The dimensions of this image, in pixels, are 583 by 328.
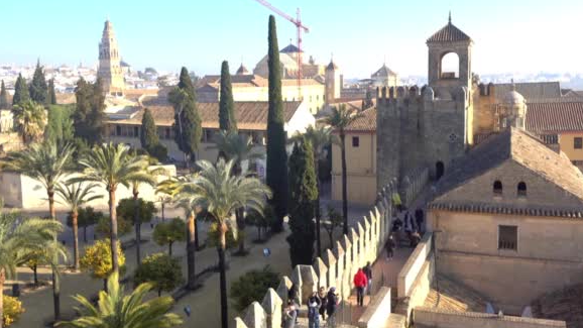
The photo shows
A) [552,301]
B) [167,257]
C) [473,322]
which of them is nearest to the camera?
[473,322]

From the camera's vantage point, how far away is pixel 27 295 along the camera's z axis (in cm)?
2723

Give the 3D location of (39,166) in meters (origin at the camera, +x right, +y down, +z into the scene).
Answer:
(-12.22, 0.10, 28.48)

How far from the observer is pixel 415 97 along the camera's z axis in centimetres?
3176

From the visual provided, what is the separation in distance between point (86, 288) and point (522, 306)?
64.0 ft

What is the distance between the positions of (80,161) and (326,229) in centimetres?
1602

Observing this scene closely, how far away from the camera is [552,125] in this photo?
40241 millimetres

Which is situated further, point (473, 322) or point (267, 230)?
point (267, 230)

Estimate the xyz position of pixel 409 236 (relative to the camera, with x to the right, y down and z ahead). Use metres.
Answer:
(4.68, 2.89, 23.48)

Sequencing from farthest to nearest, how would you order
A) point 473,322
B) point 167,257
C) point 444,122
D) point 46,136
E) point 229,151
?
point 46,136
point 229,151
point 444,122
point 167,257
point 473,322

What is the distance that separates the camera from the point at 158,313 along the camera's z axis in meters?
14.8

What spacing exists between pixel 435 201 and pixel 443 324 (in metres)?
5.72

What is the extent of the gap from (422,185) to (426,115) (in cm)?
366

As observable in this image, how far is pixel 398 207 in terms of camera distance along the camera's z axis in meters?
27.6

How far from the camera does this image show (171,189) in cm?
3051

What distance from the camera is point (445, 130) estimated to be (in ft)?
99.4

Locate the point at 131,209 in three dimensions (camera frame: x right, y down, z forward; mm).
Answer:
(-9550, 2711, 35067)

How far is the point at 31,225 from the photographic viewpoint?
18.2 metres

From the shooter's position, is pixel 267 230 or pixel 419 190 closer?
pixel 419 190

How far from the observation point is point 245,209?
39.1 metres

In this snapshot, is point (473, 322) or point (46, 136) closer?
point (473, 322)

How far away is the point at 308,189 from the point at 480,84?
1144cm

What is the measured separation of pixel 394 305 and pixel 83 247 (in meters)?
23.6
